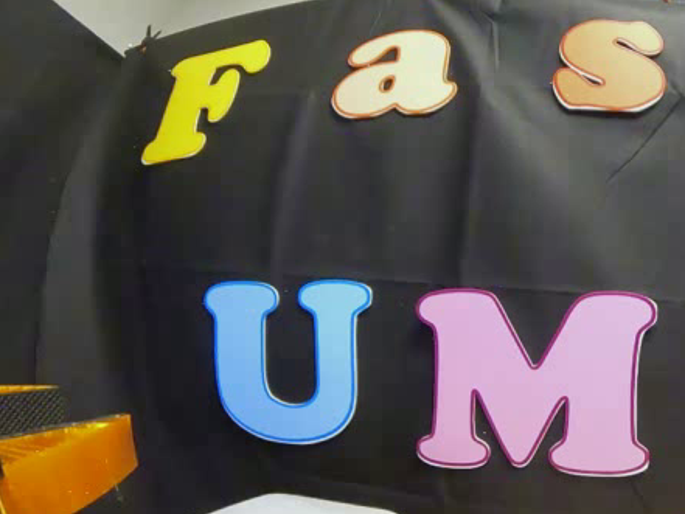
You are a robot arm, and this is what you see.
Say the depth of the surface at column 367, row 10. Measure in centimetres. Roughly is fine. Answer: 85 centimetres
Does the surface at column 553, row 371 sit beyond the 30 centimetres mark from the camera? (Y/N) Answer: Y
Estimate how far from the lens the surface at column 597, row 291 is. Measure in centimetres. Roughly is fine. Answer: 55 centimetres
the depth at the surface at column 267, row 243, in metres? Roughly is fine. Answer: 0.79 metres
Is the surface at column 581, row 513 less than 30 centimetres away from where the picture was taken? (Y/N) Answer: N
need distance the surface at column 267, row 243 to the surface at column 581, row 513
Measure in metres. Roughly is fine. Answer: 0.65 metres
